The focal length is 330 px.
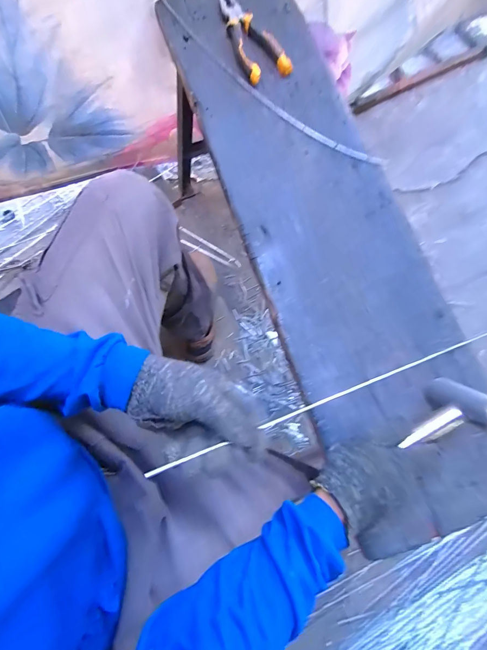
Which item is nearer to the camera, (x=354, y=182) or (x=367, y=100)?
(x=354, y=182)

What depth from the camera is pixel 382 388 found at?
0.475 m

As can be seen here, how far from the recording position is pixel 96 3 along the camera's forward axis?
0.495m

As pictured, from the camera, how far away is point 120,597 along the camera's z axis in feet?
1.203

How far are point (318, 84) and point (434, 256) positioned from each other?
1.998 ft

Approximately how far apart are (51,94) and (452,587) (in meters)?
1.329

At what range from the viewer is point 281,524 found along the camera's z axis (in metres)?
0.339

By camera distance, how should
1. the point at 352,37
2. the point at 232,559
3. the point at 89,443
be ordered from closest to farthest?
the point at 232,559 < the point at 89,443 < the point at 352,37

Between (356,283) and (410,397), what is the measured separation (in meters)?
0.172

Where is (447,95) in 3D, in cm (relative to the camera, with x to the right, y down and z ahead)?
(64.0, -73.5, 104.6)

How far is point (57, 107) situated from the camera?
572 millimetres

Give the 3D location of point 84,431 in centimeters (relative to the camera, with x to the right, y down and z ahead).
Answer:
(-18.8, 12.2, 38.1)

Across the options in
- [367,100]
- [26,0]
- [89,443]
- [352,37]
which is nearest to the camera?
[89,443]

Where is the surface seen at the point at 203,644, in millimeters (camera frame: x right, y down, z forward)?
(-34, 251, 275)

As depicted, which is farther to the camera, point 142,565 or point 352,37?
point 352,37

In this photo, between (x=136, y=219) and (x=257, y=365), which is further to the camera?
(x=257, y=365)

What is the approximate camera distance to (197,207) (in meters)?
0.926

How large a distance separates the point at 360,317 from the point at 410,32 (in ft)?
2.934

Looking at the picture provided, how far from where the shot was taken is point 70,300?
0.402m

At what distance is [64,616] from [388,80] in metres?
1.401

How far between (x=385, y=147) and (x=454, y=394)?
2.904 feet

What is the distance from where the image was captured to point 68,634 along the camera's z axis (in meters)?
0.319

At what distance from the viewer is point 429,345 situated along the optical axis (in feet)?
1.580
